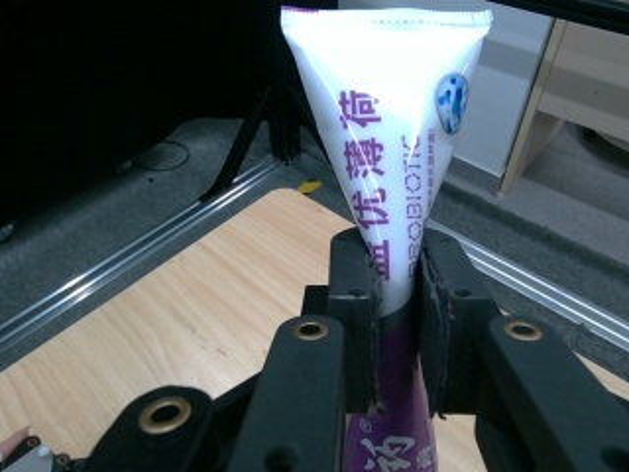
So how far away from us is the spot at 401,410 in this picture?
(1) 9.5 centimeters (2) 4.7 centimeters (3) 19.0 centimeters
(1)
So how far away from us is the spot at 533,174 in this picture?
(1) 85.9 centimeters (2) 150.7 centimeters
(2)
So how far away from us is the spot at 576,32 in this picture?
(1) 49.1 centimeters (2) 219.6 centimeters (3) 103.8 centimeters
(3)
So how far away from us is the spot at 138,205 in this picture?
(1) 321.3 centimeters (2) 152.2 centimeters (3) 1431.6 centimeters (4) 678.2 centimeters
(2)
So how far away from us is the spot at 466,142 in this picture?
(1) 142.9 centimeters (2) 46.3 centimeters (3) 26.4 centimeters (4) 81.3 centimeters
(1)
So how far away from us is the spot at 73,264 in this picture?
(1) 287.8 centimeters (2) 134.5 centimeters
(2)
